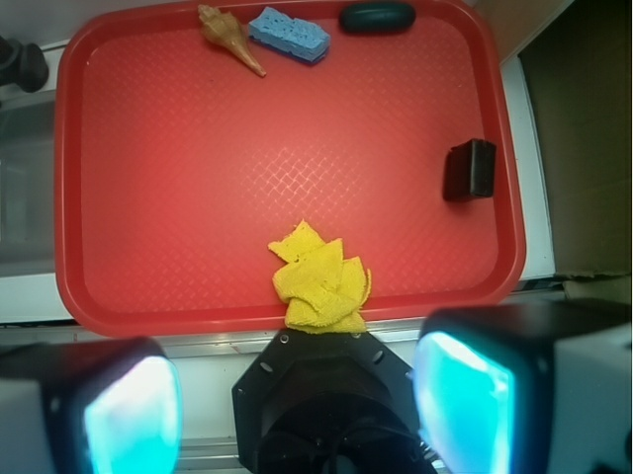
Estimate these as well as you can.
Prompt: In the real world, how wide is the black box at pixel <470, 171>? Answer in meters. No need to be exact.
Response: About 0.04 meters.

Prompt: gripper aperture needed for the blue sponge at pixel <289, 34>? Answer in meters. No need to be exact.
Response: About 0.03 meters.

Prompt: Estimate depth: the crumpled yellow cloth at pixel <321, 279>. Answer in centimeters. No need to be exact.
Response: About 26 centimeters.

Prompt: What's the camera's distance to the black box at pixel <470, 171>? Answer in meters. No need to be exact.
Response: About 0.27 meters.

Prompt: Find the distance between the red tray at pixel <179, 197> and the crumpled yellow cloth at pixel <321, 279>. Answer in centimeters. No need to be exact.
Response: About 15 centimeters.

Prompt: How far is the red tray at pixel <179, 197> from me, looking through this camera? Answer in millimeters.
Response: About 301 millimeters.

